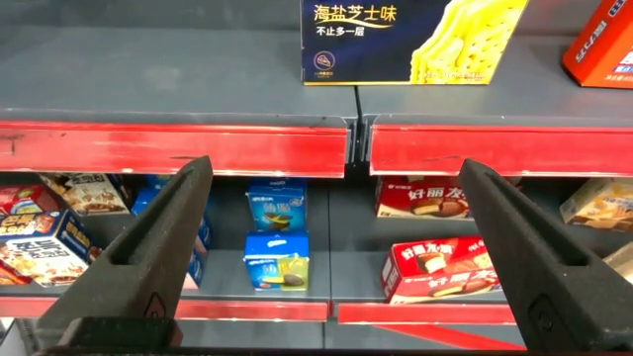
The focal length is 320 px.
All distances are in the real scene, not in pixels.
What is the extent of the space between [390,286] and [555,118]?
37.6 cm

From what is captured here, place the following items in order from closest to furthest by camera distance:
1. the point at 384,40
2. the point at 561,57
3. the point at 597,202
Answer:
the point at 384,40 → the point at 561,57 → the point at 597,202

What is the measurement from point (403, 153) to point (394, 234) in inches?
16.32

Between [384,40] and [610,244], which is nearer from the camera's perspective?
[384,40]

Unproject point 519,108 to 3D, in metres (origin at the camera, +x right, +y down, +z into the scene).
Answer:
(0.162, -0.056, 0.256)

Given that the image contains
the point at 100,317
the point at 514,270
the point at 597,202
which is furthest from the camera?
the point at 597,202

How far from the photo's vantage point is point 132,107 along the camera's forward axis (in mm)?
260

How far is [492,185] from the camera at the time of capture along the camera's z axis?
107 mm

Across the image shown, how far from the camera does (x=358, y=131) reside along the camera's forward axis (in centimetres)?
26.0

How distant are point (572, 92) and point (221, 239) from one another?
57.4cm

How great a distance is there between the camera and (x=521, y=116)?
24.9 centimetres

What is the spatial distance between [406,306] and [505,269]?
522 millimetres

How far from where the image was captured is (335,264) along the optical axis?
23.87 inches

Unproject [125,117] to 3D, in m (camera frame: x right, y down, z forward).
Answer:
(-0.152, -0.049, 0.255)

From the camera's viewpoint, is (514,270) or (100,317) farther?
(514,270)

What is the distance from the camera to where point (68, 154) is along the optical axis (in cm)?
26.2

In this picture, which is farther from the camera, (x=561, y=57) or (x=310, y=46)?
(x=561, y=57)

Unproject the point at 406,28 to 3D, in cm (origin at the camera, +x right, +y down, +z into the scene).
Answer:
(6.8, -11.3, 24.2)

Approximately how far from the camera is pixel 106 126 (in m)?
0.255

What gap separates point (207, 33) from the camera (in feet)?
1.128

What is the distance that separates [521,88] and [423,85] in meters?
0.083

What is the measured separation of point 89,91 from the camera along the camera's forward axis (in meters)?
0.273

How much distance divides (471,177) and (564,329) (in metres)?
0.057
